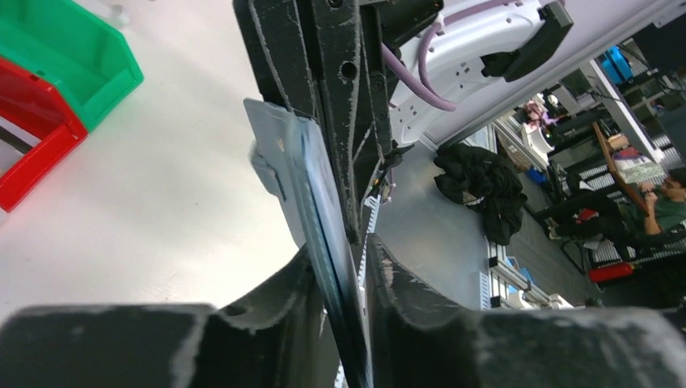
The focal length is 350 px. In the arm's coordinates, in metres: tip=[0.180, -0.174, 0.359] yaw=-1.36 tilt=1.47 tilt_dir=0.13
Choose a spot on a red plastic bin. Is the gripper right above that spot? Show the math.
Red plastic bin: at (34, 108)
Where the gripper would land: (166, 347)
Offset right in the image: about -0.201 m
Offset up in the image: about 0.223 m
Image right, in the arm's axes = (cos(yaw), sin(yaw)) = (cos(-1.36), sin(-1.36)) = (0.209, -0.978)
Image up, in the arm's axes = (-sin(yaw), cos(yaw)) = (0.978, 0.209)
Move = offset right * image right + offset up * image up = -0.201 * (0.209, -0.978) + 0.223 * (0.978, 0.209) = (0.176, 0.243) m
Target = tip + move = (0.180, -0.174) + (0.176, 0.243) = (0.356, 0.069) m
Length of the move = sqrt(0.176^2 + 0.243^2) = 0.300 m
Lined up (within 0.02 m)? 0.300 >= 0.02, so no
